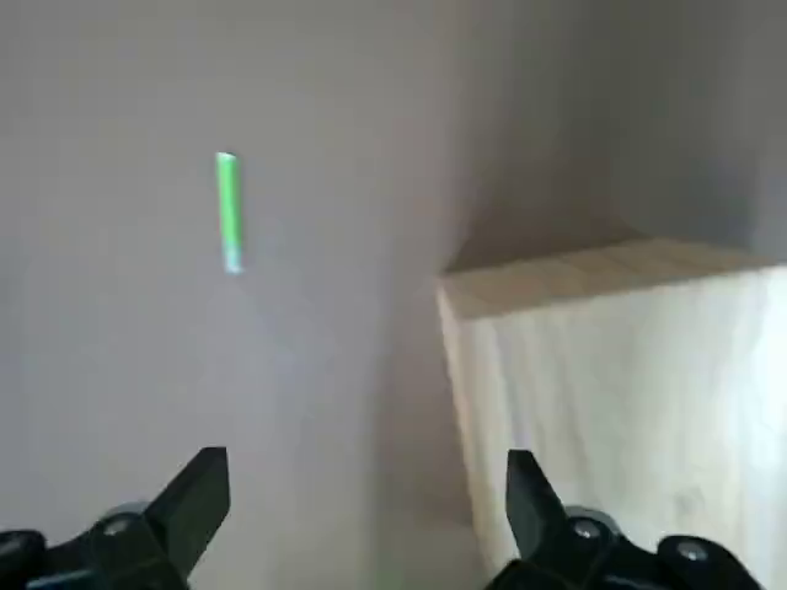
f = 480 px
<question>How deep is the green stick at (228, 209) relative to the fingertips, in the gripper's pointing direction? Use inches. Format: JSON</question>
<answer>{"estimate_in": 15.2}</answer>
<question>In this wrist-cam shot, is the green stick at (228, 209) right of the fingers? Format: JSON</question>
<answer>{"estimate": false}</answer>
